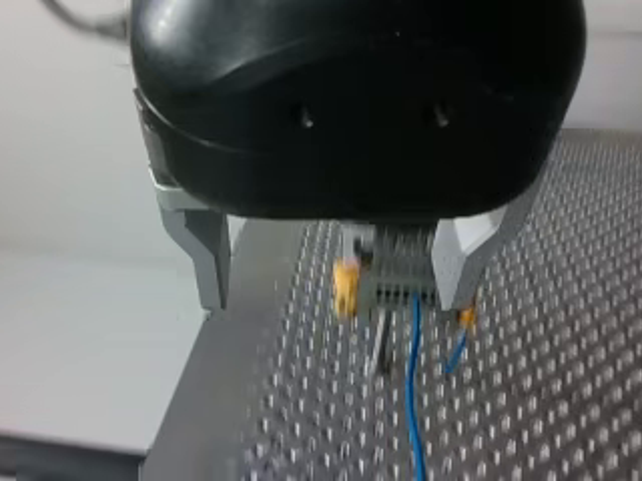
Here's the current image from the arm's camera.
How far back from the lens is point (125, 47)?
Answer: 4.3 feet
How far from point (131, 185) is point (39, 433)?
Answer: 2.1 feet
How far is point (39, 433) from where the picture was taken?
Answer: 3.8 feet
How far from the camera would you say point (79, 339) is?
Answer: 4.6 feet
Report the depth value at point (53, 147).
Answer: 4.8 feet
Given point (79, 37) and point (562, 327), return the one farther from the camera.
Answer: point (79, 37)
How far is point (131, 185) from where the picture was taken?
Answer: 5.0 feet
